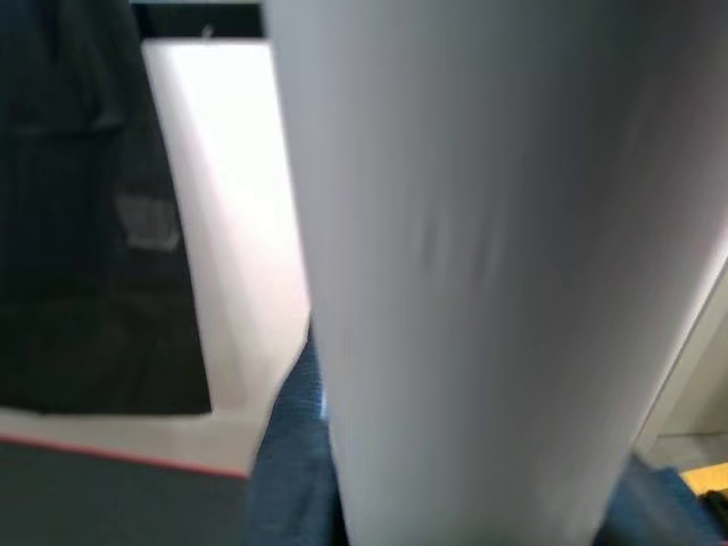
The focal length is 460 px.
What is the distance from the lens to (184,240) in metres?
0.488

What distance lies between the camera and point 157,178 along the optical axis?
454 mm

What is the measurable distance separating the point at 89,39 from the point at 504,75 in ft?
1.549

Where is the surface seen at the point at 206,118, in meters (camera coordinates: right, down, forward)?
(-0.154, -0.146, 0.445)

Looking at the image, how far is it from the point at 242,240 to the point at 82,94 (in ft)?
0.648

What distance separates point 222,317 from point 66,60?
29.3cm

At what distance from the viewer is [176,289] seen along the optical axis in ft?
1.633

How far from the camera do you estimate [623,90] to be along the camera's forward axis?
4.0cm

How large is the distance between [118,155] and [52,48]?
0.098 metres

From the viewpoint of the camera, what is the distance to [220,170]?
0.468m

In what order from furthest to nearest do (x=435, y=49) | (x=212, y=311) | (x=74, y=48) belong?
(x=212, y=311) > (x=74, y=48) > (x=435, y=49)

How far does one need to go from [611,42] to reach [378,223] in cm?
2.6

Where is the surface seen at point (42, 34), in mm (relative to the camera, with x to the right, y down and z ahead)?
(-272, -198, 387)

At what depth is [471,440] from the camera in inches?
2.12

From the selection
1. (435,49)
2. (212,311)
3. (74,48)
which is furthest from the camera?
(212,311)

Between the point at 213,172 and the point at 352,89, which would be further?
the point at 213,172

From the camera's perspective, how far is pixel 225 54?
0.417 m

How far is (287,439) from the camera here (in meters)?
0.069

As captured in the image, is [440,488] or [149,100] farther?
[149,100]

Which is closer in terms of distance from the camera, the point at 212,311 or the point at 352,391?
the point at 352,391

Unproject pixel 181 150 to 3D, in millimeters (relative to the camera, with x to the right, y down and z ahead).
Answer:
(-181, -117, 453)

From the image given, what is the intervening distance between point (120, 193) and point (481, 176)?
48.6 centimetres

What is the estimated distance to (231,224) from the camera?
1.624ft
